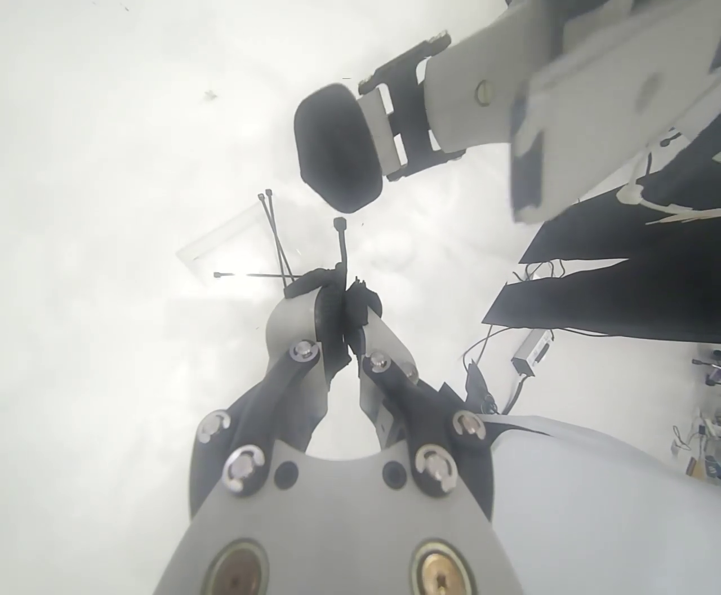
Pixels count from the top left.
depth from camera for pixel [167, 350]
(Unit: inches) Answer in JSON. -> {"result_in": 8.7}
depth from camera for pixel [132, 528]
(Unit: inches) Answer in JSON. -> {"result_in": 8.1}
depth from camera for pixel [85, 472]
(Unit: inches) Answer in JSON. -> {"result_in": 7.8}
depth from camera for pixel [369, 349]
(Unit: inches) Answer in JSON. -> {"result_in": 3.8}
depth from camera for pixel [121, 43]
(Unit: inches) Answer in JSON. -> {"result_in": 8.3}
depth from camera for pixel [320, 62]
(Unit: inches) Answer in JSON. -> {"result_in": 10.9}
